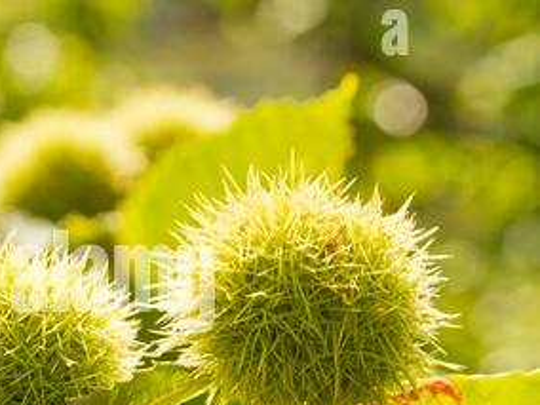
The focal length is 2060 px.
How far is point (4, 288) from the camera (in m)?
0.479
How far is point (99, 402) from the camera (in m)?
0.452
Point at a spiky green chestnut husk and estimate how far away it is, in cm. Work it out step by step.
Pixel: (305, 301)
Endpoints: (172, 282), (445, 324)
Size in pixels = √((445 − 172)² + (324 − 282)²) = 276 px
Actual size ≈ 6.2 cm
Depth = focal length × actual size / size in pixels = 2060 × 6.2 / 276 = 46.3 cm
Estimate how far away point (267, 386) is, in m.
0.461
